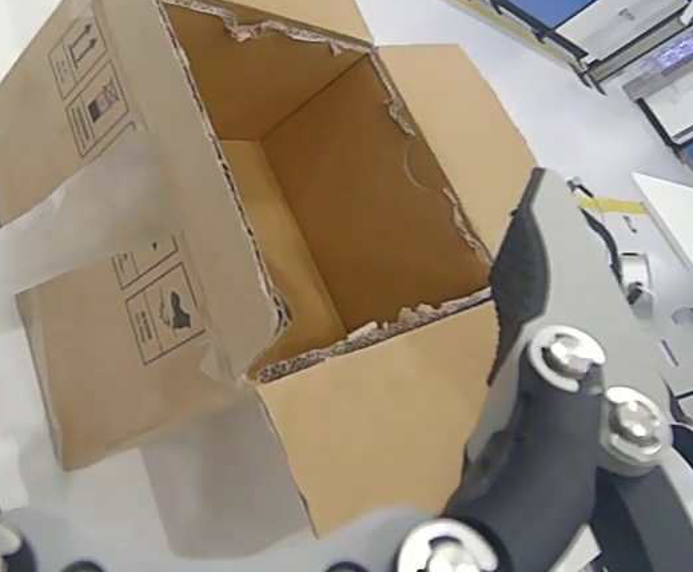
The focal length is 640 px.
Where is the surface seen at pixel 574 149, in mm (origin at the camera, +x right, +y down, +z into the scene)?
(1371, -836, 4087)

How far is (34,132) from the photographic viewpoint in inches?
13.58

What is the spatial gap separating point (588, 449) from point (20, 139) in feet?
1.197

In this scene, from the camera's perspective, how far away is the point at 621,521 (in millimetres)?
92

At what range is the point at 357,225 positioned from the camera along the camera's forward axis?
567 mm

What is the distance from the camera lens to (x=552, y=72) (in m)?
4.542

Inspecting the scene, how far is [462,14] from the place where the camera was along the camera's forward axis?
373.9 cm

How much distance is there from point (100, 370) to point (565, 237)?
11.00 inches

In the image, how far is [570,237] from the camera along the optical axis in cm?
11.4

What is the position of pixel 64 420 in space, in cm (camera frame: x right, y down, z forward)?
(-15.7, 7.8, 35.8)

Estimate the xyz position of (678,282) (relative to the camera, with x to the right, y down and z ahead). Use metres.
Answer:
(0.303, -0.007, 0.661)

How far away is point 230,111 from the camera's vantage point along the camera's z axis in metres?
0.506

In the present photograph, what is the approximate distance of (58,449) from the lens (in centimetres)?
36.3

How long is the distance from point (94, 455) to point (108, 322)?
7.3 cm

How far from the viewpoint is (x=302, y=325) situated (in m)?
0.558

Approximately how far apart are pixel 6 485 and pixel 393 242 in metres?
0.340
